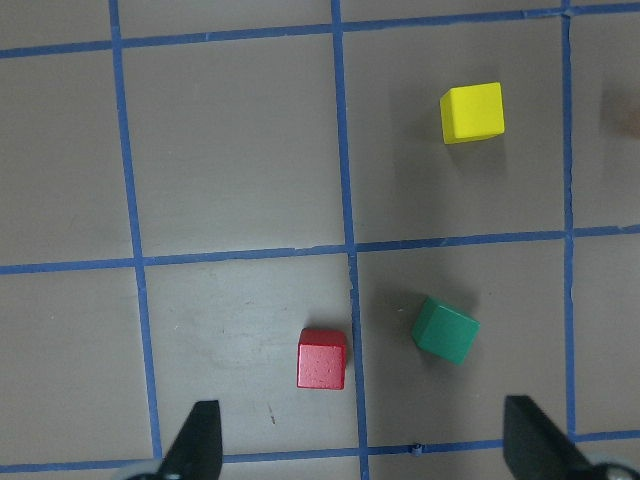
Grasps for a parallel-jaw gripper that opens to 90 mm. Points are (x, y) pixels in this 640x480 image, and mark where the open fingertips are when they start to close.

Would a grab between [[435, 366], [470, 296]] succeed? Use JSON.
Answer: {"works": true}

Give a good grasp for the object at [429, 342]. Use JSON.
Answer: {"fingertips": [[409, 307], [474, 345]]}

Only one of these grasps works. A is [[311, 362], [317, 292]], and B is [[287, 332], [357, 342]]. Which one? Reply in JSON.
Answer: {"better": "B", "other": "finger_hits_object"}

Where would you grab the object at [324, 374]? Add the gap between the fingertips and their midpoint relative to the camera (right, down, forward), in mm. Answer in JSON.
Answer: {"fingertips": [[289, 355], [353, 358]], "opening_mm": 69, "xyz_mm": [-1, 125, 503]}

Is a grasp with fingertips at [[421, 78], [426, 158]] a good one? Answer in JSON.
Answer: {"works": false, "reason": "misses"}

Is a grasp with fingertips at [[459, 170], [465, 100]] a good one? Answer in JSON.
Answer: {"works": false, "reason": "finger_hits_object"}

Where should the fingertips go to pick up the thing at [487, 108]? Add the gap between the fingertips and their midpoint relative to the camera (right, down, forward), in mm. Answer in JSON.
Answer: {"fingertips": [[466, 75], [468, 156]], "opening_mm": 82, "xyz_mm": [151, -131, 483]}

